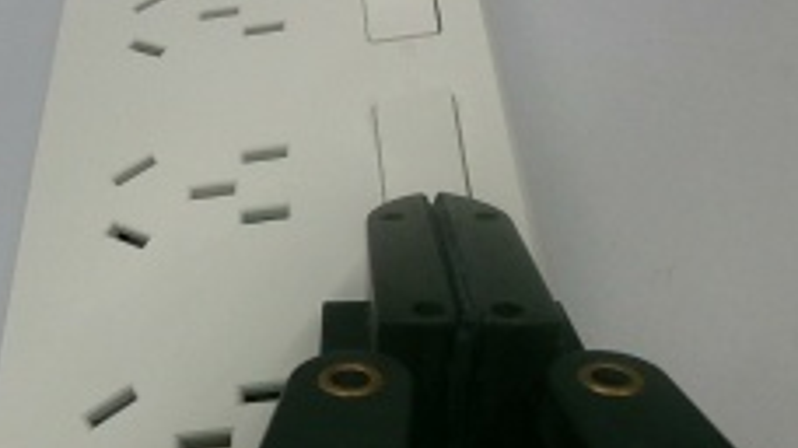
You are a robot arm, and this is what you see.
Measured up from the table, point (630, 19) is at 0 cm.
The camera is 12 cm above the table.
